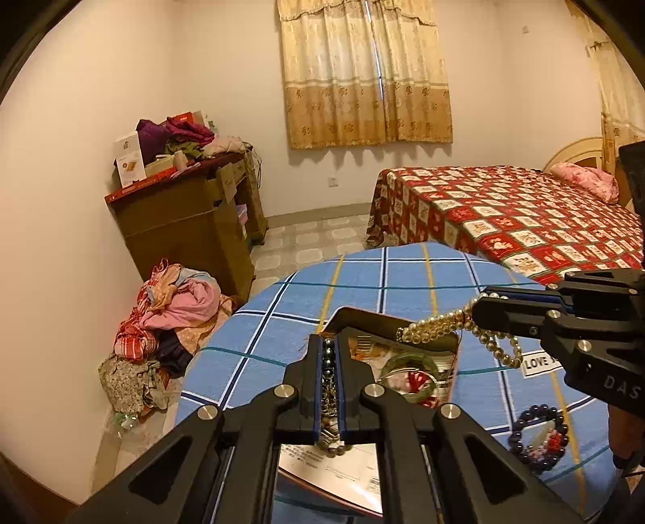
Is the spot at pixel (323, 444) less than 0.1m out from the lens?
nope

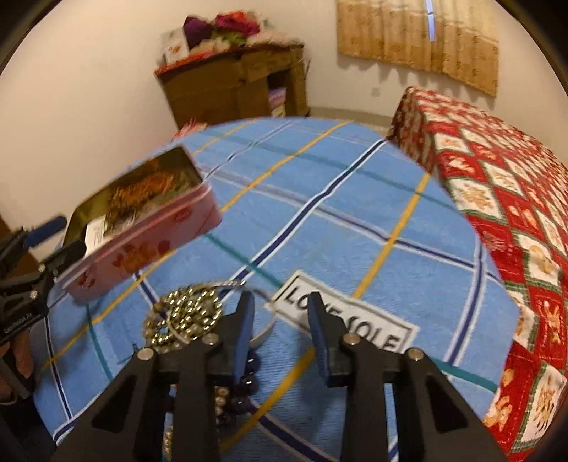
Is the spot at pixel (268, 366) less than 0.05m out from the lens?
nope

